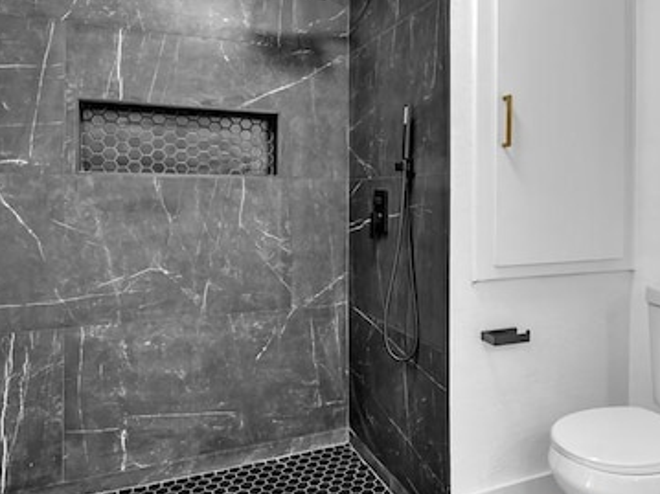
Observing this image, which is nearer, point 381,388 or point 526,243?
point 526,243

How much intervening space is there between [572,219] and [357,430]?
134cm

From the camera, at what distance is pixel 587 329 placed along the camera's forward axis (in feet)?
6.75

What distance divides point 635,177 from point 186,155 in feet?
5.91

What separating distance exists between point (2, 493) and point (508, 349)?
6.15 ft

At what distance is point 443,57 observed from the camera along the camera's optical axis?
71.6 inches

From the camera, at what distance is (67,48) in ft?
7.33

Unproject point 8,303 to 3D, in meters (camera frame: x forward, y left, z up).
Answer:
(2.26, 1.14, -0.19)

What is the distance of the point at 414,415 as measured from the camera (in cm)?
211

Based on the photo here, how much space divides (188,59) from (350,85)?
27.4 inches

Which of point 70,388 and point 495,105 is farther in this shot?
point 70,388

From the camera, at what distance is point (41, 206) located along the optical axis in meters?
2.26

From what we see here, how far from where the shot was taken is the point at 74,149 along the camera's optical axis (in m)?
2.28

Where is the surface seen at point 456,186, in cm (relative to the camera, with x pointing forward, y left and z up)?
(184, -42, 20)

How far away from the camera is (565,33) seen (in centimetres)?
188

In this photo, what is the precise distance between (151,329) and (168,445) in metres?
0.47

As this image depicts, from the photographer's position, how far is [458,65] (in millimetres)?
1806

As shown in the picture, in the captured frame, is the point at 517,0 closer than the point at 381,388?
Yes

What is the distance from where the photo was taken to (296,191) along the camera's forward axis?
2.55m

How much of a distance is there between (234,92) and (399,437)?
1.53m

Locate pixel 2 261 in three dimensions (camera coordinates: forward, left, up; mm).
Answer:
(2241, 1154, -42)
